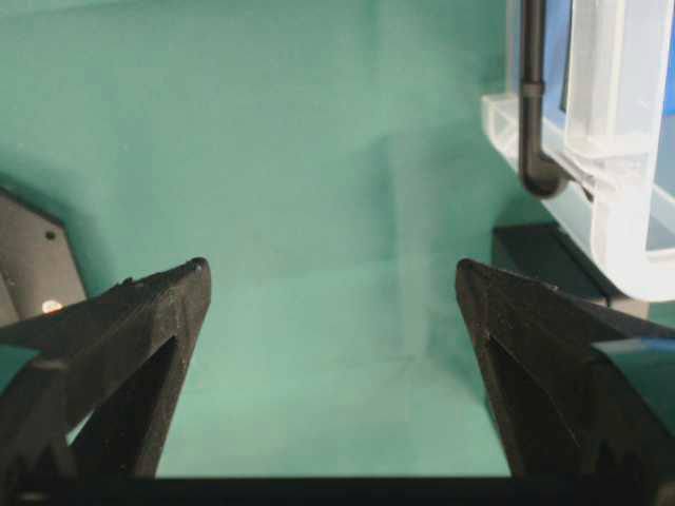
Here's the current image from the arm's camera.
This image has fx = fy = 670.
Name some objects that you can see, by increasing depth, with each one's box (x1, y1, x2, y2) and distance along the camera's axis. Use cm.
1. clear plastic bin: [482, 0, 675, 301], 21.3 cm
2. black pipe: [518, 0, 568, 198], 28.4 cm
3. black metal bracket: [490, 222, 650, 319], 38.2 cm

